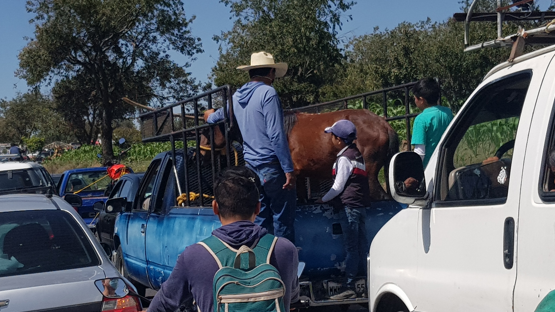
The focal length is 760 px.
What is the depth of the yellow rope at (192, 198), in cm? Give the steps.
Edges: (176, 205), (213, 196)
True size ~ 39.3 cm
Size in pixels = sqrt((213 - 176)**2 + (205 - 196)**2) = 38 px
Depth = focal length * true size / size in pixels = 760 * 39.3 / 38 = 786.0 cm
